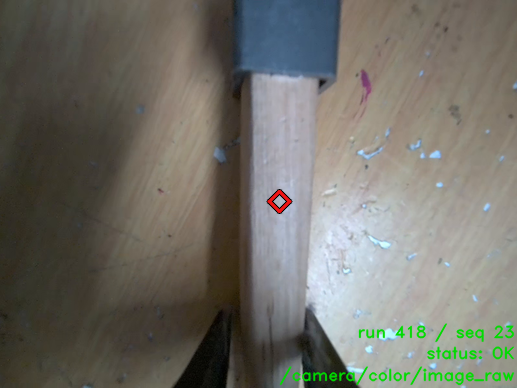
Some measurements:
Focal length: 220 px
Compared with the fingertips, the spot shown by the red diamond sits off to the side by 7 millimeters to the right.
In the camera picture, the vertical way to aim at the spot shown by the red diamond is up.
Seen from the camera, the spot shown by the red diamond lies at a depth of 74 millimeters.
